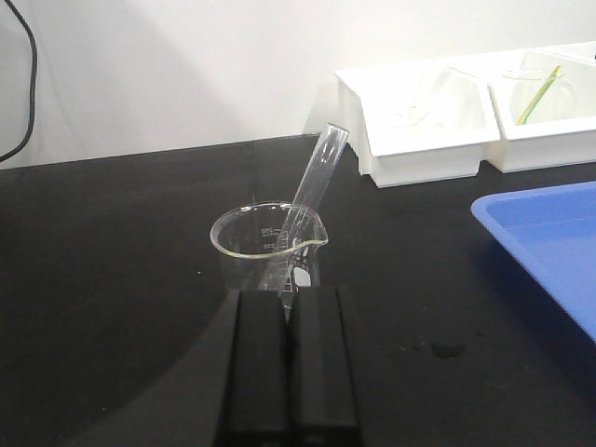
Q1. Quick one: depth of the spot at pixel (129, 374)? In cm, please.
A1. Around 34.9 cm.

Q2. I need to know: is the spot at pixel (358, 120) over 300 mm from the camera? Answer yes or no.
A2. Yes.

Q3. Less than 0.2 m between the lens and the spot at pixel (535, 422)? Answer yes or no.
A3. No.

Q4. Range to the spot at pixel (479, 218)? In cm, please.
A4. Around 44.1 cm.

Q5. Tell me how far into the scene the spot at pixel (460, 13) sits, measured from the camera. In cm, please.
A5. Around 76.1 cm.

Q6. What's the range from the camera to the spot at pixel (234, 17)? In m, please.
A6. Around 0.731 m.

